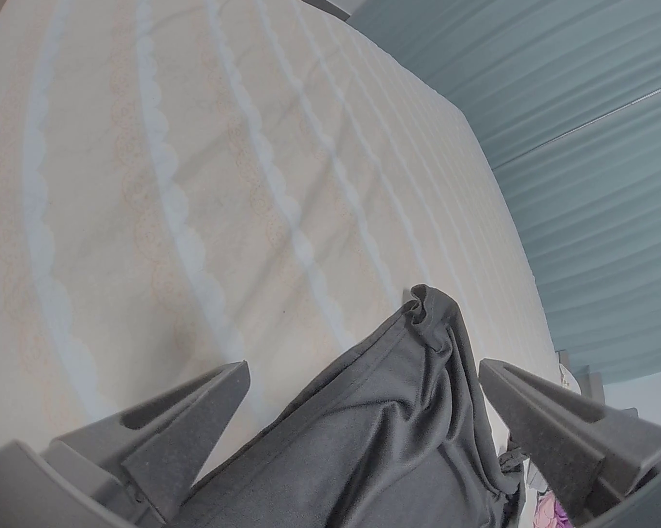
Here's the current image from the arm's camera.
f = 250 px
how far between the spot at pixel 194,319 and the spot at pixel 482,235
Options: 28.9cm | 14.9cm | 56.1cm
56.1cm

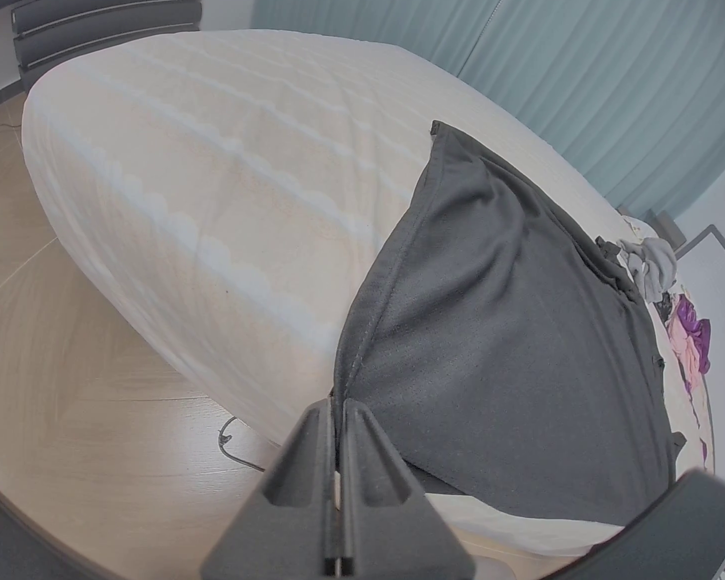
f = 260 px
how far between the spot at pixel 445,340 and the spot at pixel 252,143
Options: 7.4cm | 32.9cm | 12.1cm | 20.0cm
20.0cm

